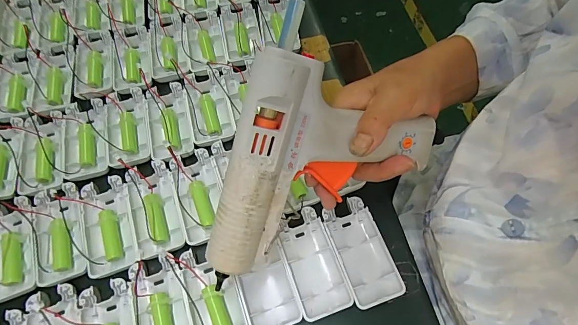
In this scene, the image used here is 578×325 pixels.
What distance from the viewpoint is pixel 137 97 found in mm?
391

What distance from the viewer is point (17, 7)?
17.45 inches

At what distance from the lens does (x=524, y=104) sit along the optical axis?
0.749ft

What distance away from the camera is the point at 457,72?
0.990ft

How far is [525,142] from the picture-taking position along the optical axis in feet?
0.775

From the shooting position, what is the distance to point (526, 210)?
9.55 inches

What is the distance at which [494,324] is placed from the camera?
0.212 meters

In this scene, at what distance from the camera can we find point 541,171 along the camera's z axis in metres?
0.233

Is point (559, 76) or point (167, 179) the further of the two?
point (167, 179)

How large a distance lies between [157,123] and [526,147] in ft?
1.115

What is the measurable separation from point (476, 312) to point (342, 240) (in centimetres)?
13.2

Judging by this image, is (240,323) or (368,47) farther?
(368,47)

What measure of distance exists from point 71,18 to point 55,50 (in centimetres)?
5.2

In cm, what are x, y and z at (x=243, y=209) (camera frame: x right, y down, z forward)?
(-3.3, 3.4, 25.2)

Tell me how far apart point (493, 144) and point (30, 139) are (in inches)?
17.36

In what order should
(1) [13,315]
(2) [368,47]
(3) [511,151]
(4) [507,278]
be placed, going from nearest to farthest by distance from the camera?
1. (4) [507,278]
2. (3) [511,151]
3. (1) [13,315]
4. (2) [368,47]

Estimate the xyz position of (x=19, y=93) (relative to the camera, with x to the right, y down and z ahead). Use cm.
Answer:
(-30.5, -7.9, 39.5)

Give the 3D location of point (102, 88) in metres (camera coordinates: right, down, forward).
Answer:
(-0.212, -0.084, 0.398)

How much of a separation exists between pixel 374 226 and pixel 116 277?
0.242 meters

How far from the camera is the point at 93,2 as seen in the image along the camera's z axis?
1.437 ft

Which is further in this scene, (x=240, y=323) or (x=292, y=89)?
(x=240, y=323)

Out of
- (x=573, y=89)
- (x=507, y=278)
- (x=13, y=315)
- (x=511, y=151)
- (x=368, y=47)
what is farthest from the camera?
(x=368, y=47)

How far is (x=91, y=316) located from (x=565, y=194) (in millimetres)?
372
